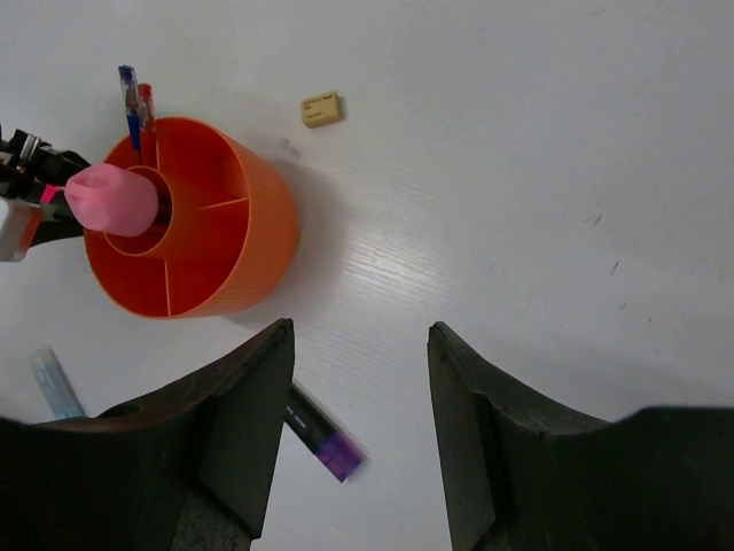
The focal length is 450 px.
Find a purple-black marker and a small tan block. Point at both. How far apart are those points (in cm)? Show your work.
Purple-black marker: at (310, 424), depth ≈ 36.9 cm
Small tan block: at (322, 109), depth ≈ 38.6 cm
Difference in the image plane ≈ 26.4 cm
Depth difference = 38.6 - 36.9 = 1.7 cm
Distance = √(difference in the image plane² + depth difference²) = √(26.4² + 1.7²) = 26.5 cm
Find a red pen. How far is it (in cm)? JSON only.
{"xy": [149, 148], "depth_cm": 33.3}
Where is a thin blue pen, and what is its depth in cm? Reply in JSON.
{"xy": [129, 80], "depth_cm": 29.9}
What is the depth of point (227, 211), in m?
0.32
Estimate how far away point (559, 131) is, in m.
0.34
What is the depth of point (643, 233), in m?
0.32
